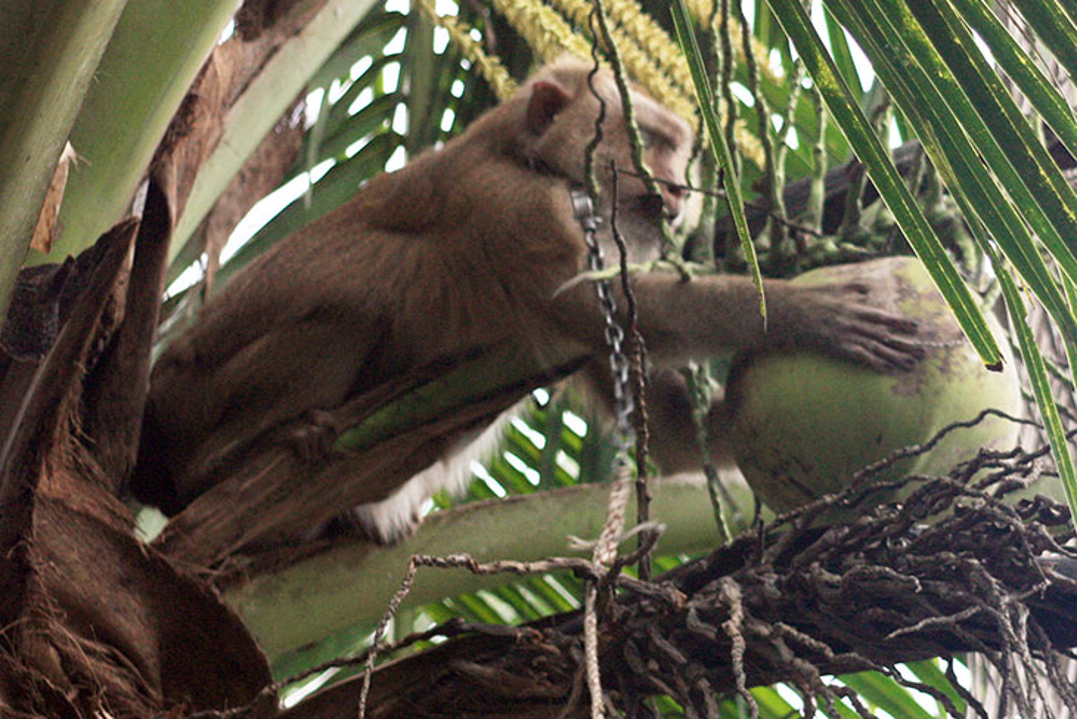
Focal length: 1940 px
Which of the metal chain @ <610, 321> or the macaque is the shorter distance from the camera?
Answer: the metal chain
Give me the range from the camera to the green coconut. In m, please.
Answer: 1.19 meters
Say whether the point at <458, 310> is located less than 3 meters from the camera that shot this.
Answer: yes
Guess how far the point at <384, 405> is from the lens. In m, please.
Answer: 1.48 meters
Give the 3D distance separating the point at <213, 355> and the green coconut @ <866, 405>. In m, please.
Answer: 0.66 meters
